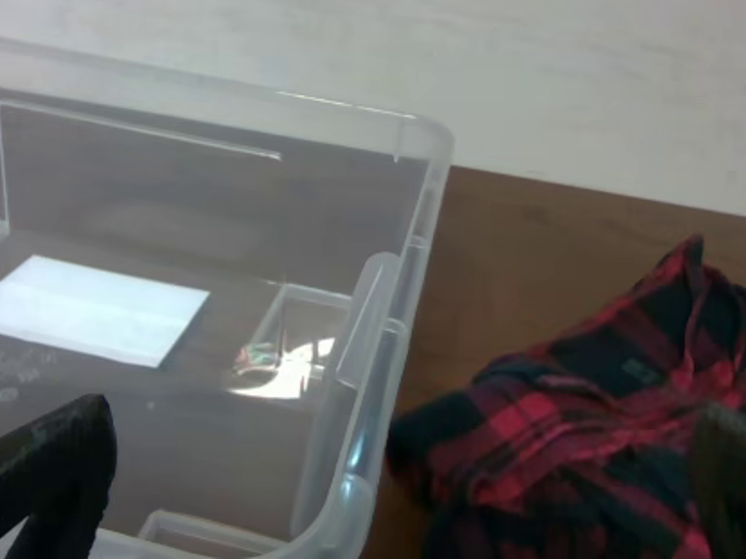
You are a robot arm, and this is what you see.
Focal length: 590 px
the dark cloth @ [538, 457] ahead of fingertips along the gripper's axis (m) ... 0.11
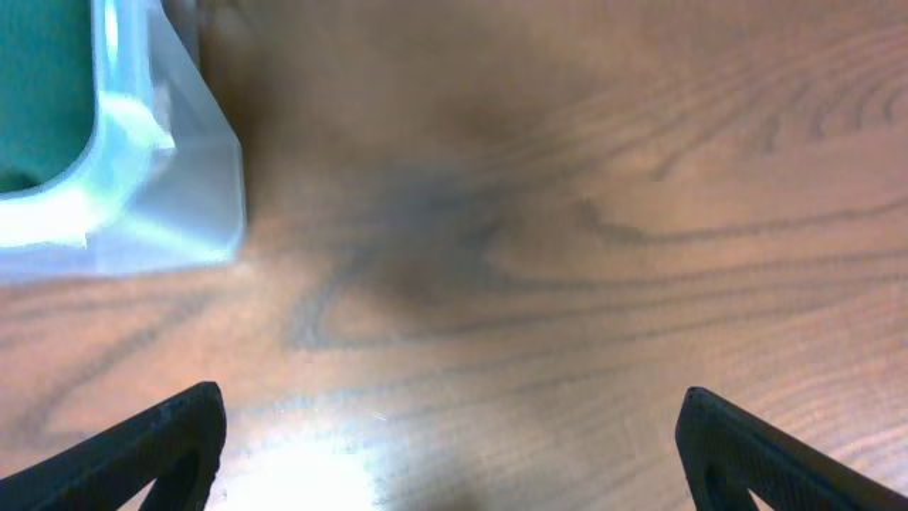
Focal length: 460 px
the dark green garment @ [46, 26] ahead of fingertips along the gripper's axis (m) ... 0.08
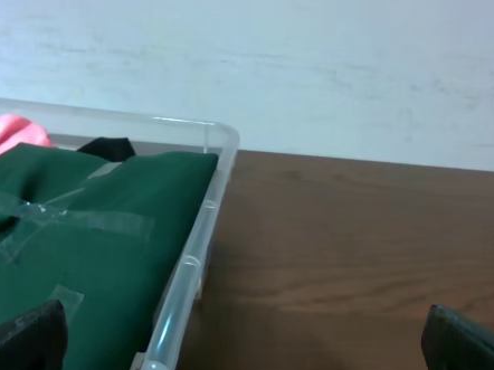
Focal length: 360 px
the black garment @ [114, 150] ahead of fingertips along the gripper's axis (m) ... 0.24
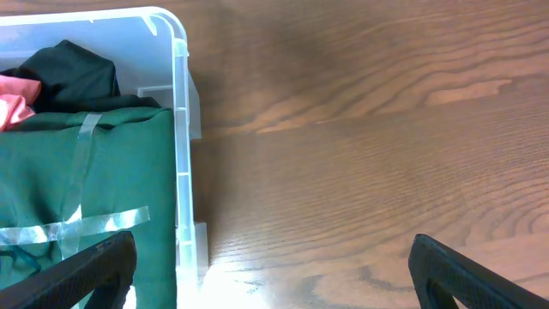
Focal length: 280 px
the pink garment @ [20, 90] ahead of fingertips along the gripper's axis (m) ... 0.17
